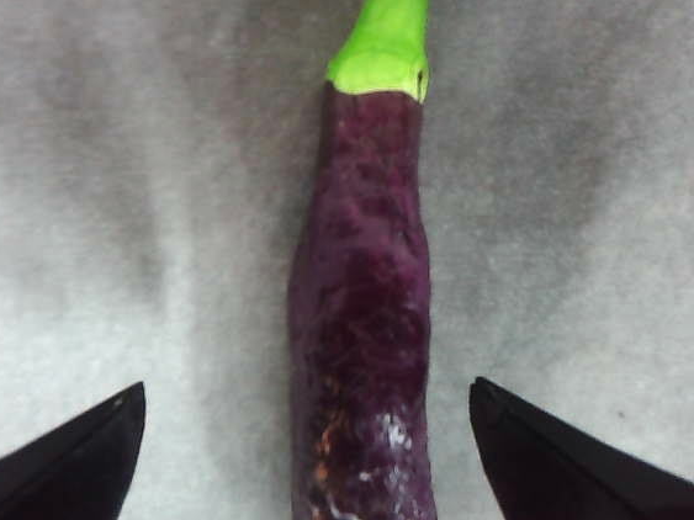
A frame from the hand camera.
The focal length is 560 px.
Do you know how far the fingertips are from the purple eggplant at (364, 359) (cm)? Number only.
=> 2
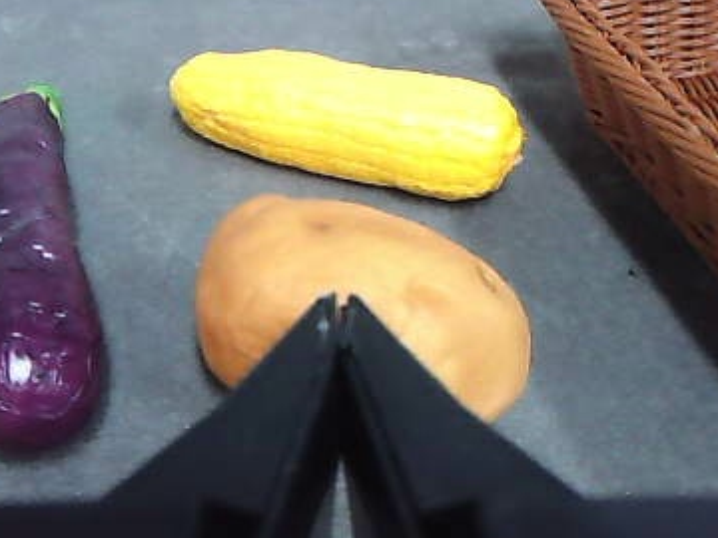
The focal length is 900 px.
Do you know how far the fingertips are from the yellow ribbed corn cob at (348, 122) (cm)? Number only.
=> 20
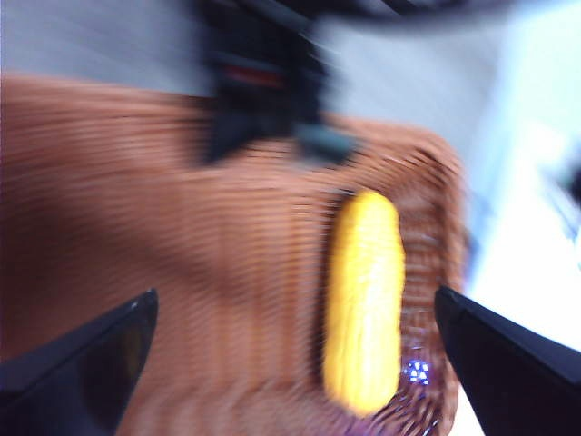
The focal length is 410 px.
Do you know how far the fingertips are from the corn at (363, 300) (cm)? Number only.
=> 14
